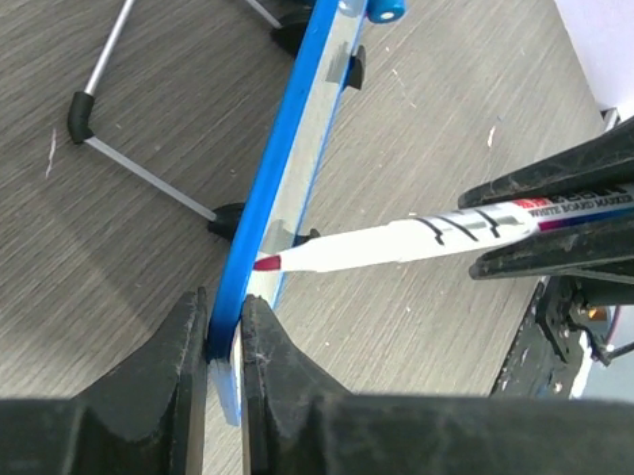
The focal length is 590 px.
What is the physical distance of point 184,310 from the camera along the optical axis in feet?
0.405

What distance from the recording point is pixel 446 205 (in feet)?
1.724

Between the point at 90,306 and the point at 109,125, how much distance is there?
0.096 metres

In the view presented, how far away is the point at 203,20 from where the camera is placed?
0.353 metres

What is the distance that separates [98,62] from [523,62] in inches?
20.58

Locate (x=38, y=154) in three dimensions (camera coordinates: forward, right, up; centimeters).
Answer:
(26.6, -13.4, 4.0)

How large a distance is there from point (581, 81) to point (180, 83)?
0.634m

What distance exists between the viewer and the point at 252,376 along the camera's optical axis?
92 mm

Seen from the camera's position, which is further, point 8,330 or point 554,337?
point 554,337

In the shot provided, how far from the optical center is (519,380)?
0.573 metres

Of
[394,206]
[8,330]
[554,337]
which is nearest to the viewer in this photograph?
[8,330]

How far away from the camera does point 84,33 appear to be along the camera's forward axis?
29.2cm

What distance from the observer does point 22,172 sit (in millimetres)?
259

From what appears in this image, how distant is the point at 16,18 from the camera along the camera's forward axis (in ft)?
0.872

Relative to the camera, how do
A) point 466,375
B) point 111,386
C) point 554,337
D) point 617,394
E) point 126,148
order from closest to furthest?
point 111,386, point 126,148, point 466,375, point 554,337, point 617,394

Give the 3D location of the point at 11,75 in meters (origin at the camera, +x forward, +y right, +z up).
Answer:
(0.261, -0.146, 0.078)

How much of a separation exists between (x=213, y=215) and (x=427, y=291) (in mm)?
220

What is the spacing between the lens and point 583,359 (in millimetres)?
668

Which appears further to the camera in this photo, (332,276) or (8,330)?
(332,276)

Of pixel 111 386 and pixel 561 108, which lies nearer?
pixel 111 386

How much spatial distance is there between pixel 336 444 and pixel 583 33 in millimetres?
883

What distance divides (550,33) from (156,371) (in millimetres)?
776

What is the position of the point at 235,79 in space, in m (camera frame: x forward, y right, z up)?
(0.366, -0.053, 0.100)
